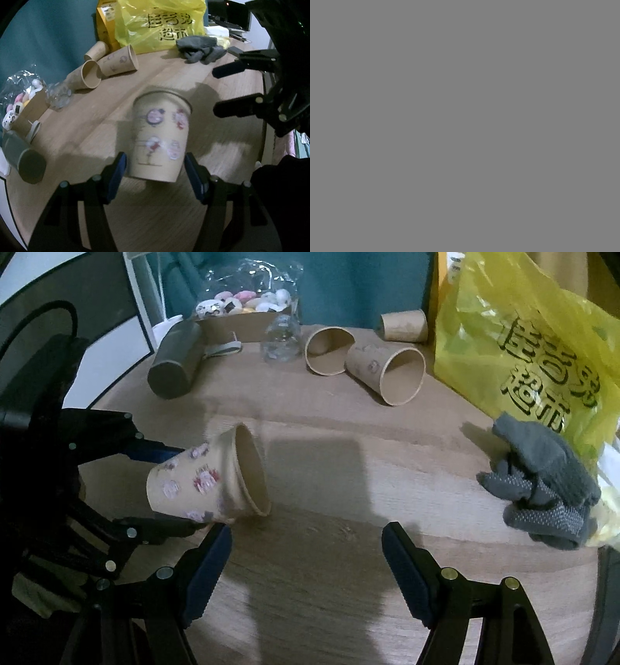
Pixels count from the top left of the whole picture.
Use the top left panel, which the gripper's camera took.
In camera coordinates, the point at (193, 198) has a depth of 0.11 m.
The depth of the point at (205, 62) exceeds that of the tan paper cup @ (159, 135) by 0.16 m.
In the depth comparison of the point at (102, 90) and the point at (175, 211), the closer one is the point at (175, 211).
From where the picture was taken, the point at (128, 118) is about 0.19 m away.
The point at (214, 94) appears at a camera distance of 0.20 m.
